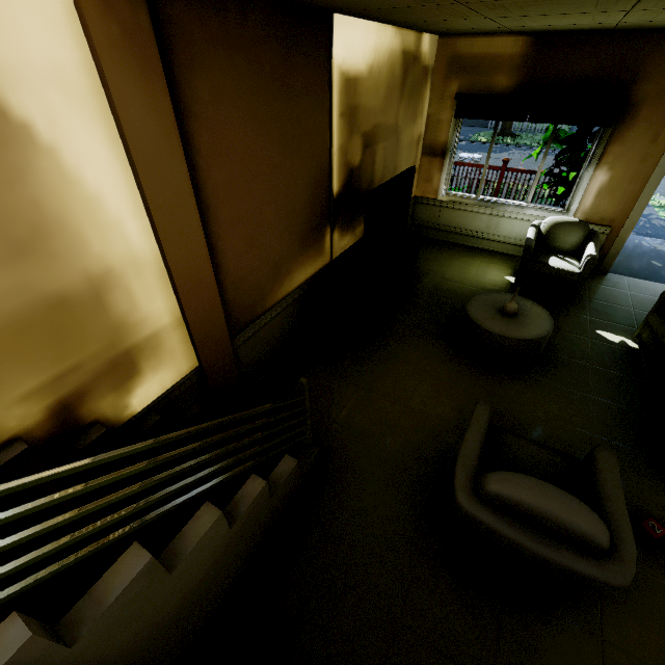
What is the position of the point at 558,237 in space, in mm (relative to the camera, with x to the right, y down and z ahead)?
(3067, -1290, 4512)

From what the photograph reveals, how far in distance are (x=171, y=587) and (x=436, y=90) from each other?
6190 mm

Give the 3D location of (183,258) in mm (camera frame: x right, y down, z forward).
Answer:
(-921, -459, 2055)

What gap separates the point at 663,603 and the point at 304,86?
4.18 metres

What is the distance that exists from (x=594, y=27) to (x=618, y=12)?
1.37 meters

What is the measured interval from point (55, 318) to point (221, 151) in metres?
1.35

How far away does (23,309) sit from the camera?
1.47 meters

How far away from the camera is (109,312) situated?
1813 mm

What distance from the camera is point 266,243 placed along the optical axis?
9.11ft

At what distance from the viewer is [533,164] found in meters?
13.3

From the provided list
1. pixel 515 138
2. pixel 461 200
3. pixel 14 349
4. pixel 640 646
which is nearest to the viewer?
pixel 14 349

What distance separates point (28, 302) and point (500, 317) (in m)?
3.81

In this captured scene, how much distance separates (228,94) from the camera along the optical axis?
2021 mm

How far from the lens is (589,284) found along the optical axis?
15.9 ft

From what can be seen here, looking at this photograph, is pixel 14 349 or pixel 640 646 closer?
pixel 14 349

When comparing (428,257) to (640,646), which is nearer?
(640,646)

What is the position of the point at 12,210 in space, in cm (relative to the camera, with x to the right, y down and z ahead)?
(-129, -49, 134)

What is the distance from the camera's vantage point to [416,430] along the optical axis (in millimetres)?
2896

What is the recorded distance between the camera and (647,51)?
3721mm

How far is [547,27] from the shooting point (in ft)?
11.7

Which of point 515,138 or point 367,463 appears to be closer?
point 367,463

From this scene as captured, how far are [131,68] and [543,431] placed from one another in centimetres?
370

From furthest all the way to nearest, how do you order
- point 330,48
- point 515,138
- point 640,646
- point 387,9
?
point 515,138 → point 330,48 → point 387,9 → point 640,646
